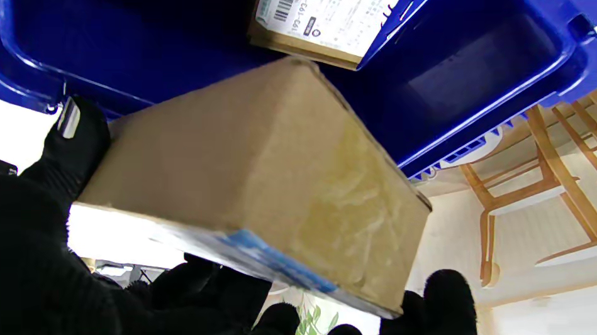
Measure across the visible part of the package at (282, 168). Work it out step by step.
True span ≈ 13.3 cm
Edges: (121, 118), (427, 214)
Span in the image = sqrt((427 - 121)^2 + (214 - 118)^2) = 321 px
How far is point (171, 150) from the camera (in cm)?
10.7
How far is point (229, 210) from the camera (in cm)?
7.6
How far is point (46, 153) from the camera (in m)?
0.133
